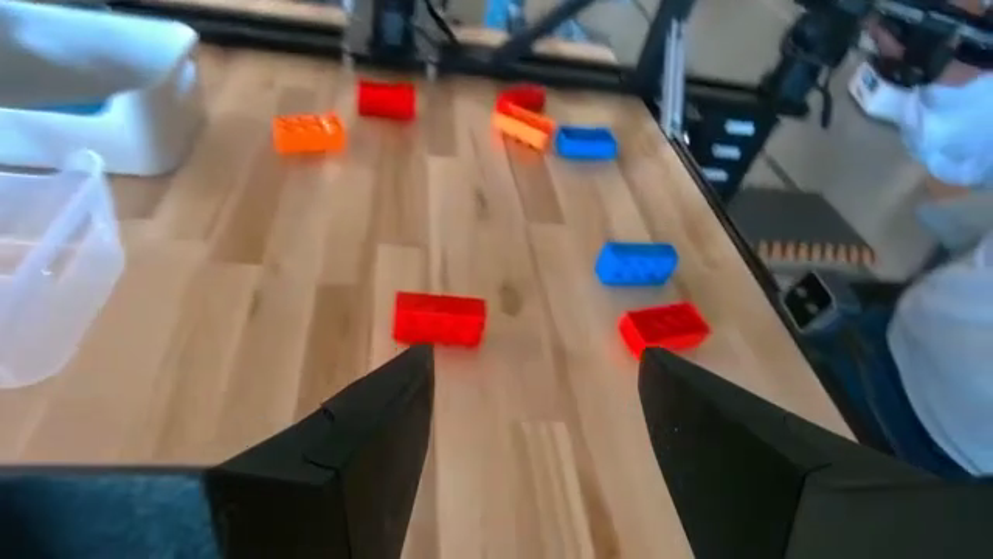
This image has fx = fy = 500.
(1) Which direction, right or left, do you sweep the blue block at pixel 636,264 to get it closer to the gripper, as the camera sees it?
Solution: left
(2) Seen from the camera, is the motion right or left when the hand shifts sideways from where the blue block at pixel 636,264 is to where the red block at pixel 436,319 is?
Solution: left
